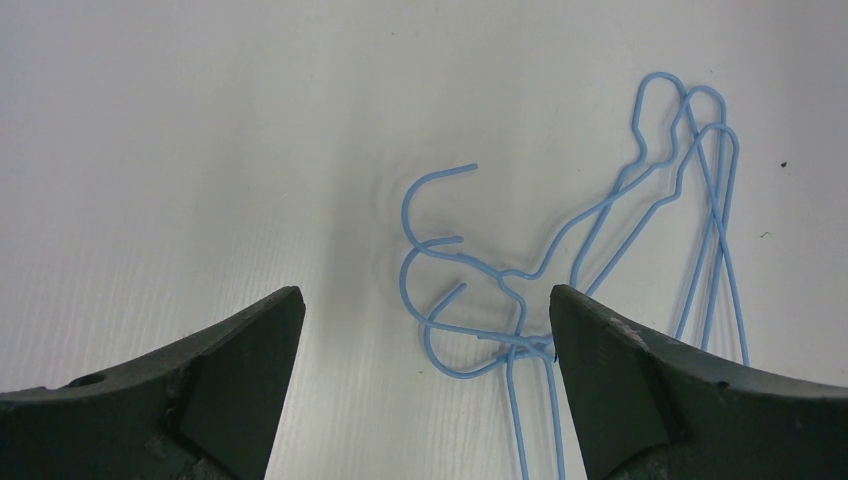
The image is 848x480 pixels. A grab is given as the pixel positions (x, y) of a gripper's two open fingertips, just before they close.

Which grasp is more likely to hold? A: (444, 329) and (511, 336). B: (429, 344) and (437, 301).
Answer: B

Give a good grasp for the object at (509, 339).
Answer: [[454, 349], [468, 307]]

